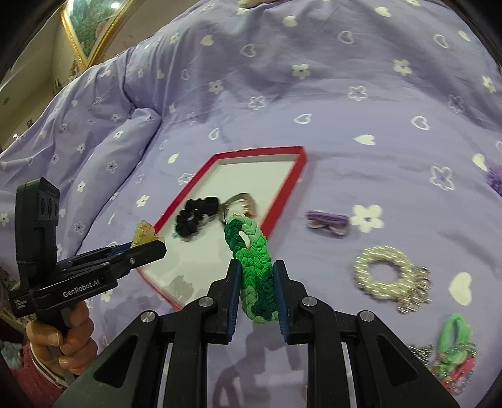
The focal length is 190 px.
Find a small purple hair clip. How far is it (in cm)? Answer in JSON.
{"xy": [337, 222], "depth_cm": 19.2}
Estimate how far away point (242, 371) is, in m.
0.134
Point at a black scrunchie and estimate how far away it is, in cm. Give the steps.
Pixel: (189, 218)
Endpoints: (175, 230), (213, 196)
Apparent size = √((213 − 175)² + (230 − 196)²) = 51 px
Physical size ≈ 8.3 cm
Depth = focal length × physical size / apparent size = 190 × 8.3 / 51 = 30.9 cm
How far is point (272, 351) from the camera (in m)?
0.142
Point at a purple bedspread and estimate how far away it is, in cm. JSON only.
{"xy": [387, 91], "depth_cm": 27.1}
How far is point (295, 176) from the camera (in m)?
0.272
